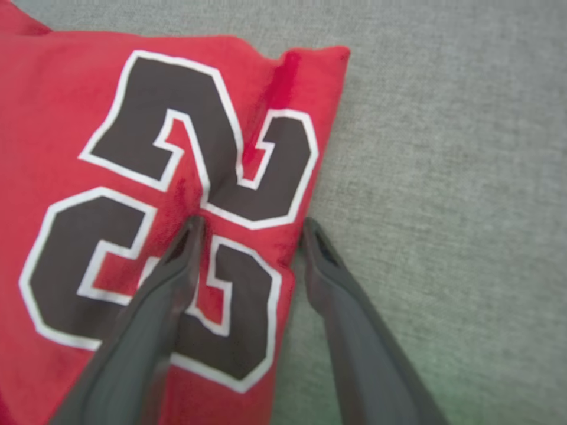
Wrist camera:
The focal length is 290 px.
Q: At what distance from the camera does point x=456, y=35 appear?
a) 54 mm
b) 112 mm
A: b) 112 mm
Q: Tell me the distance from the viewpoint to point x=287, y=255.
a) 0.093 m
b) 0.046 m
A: a) 0.093 m
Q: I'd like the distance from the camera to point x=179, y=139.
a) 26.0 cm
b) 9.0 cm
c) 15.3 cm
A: b) 9.0 cm
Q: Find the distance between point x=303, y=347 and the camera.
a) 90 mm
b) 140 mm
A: a) 90 mm
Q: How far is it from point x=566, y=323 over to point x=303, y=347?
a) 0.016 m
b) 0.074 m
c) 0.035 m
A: b) 0.074 m
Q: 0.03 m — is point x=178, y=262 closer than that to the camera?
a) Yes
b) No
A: b) No
